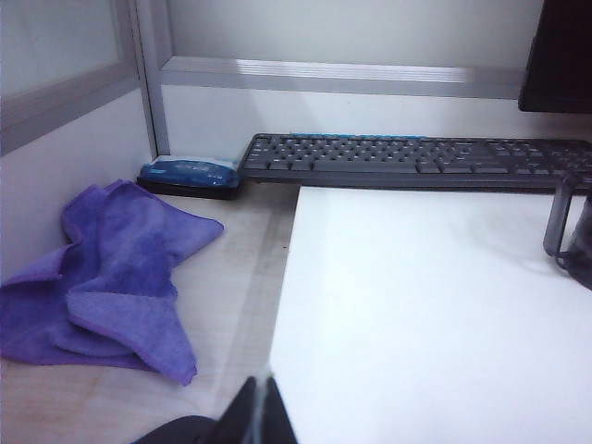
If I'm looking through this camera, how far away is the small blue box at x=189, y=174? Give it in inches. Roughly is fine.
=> Maybe 22 in.
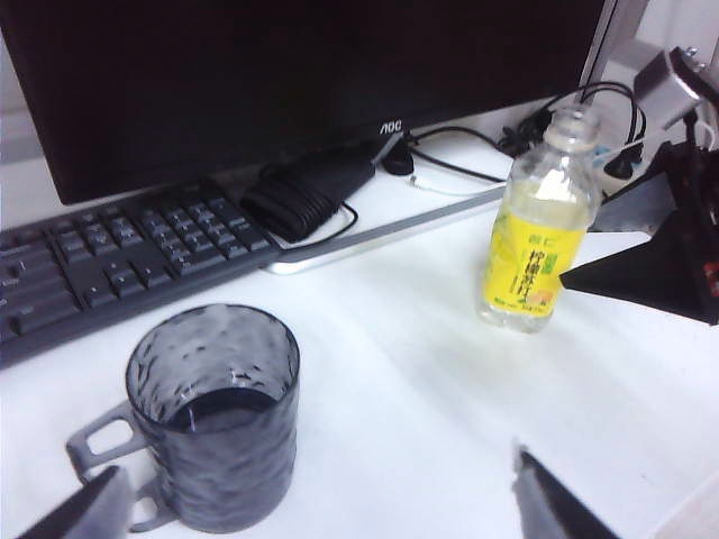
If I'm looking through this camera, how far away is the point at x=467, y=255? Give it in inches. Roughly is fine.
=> Maybe 19 in.
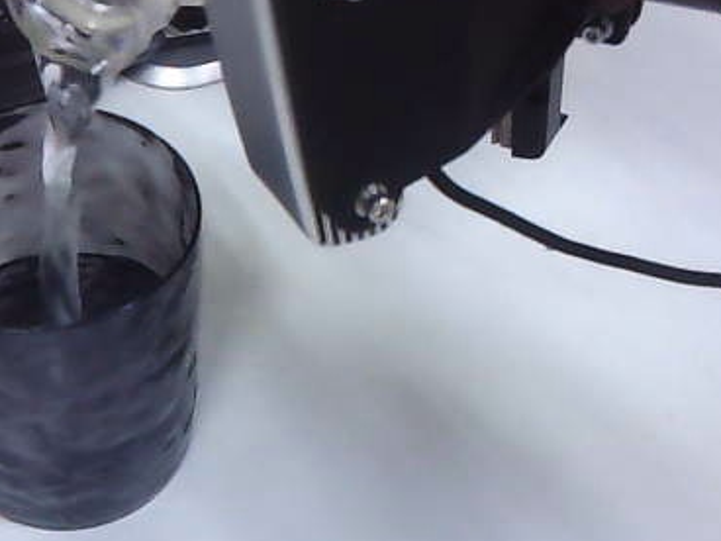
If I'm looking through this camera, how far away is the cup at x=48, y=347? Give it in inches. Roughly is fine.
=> Maybe 7 in.
